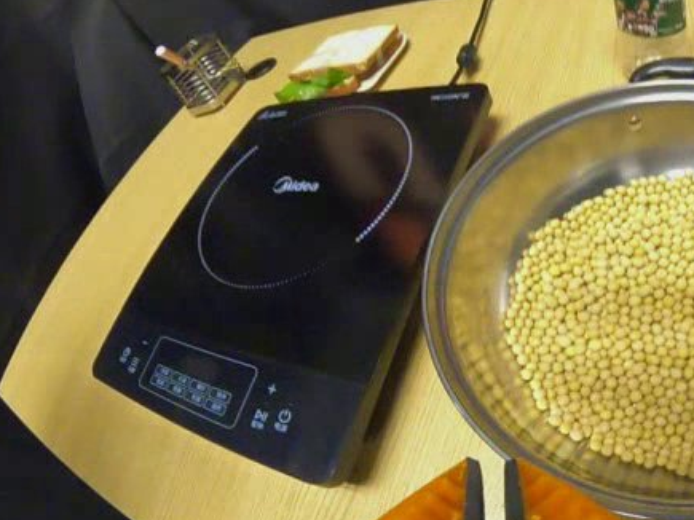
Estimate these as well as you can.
depth from camera for point (114, 200)
Answer in cm. Round it. 59 centimeters from the camera.
How far away from the viewer does point (107, 366) sit (cm)? Round it. Looks like 33 centimeters.
Is point (302, 338) nearer the camera than point (86, 179) is? yes
